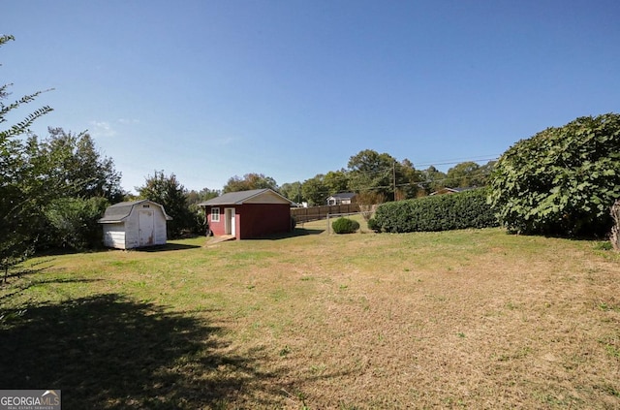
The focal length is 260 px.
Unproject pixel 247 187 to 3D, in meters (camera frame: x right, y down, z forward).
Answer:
(-12.81, -3.57, 54.12)

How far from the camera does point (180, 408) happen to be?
263 cm

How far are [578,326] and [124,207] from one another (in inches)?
690

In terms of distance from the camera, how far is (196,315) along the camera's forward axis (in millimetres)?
5008

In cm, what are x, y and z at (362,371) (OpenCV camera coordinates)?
(64, 202, 320)

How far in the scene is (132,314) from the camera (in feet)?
16.8

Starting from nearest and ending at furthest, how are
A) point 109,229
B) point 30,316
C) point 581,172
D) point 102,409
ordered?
point 102,409, point 30,316, point 581,172, point 109,229

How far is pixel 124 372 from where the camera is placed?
3230 millimetres

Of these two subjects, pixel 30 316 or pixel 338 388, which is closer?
pixel 338 388

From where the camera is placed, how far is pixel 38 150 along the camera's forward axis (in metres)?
3.27

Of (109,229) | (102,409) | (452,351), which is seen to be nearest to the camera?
(102,409)

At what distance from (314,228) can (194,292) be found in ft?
53.3

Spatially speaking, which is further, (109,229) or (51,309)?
(109,229)

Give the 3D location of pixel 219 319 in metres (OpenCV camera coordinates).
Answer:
(-1.65, 2.08, 4.81)

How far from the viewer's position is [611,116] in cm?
702

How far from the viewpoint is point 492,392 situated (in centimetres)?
277

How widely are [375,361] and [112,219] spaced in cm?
1562

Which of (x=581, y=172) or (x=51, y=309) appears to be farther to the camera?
(x=581, y=172)

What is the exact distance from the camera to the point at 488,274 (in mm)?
6078

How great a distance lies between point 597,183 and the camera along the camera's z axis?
21.9ft

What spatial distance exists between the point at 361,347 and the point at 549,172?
24.9ft

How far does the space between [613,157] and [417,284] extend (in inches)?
241

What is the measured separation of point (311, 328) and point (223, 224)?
15.5 meters
